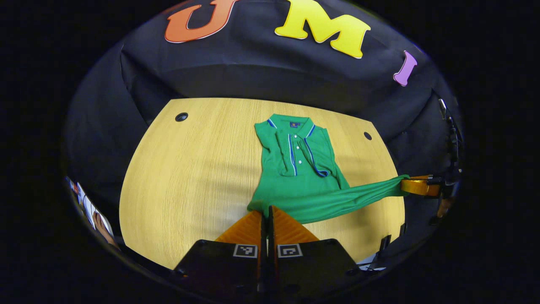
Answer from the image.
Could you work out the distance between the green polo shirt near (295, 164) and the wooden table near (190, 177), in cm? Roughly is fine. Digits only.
29
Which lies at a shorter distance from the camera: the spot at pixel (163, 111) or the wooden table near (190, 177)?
wooden table near (190, 177)
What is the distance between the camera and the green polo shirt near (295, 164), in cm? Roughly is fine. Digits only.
36
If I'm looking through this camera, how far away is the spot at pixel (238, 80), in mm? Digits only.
447
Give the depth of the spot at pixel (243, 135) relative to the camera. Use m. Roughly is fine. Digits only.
0.42
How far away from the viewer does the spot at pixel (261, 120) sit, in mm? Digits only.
473
